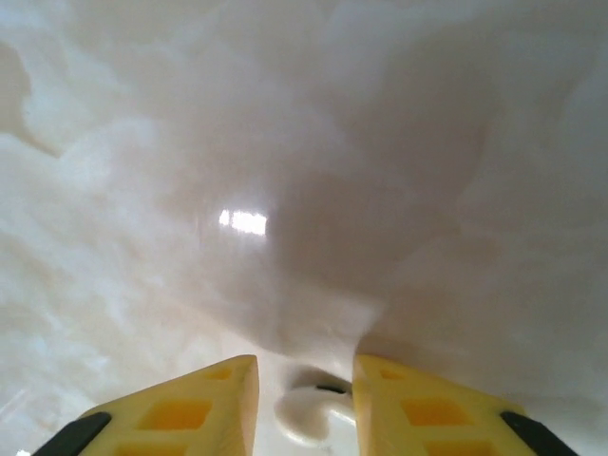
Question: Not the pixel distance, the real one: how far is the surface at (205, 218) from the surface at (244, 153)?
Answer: About 2.0 cm.

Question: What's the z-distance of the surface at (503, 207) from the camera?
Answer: About 6.3 cm.

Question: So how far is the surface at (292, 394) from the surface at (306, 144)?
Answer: About 7.1 cm.

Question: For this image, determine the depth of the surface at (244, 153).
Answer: About 7.4 cm.

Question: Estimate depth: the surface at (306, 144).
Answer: About 6.9 cm.

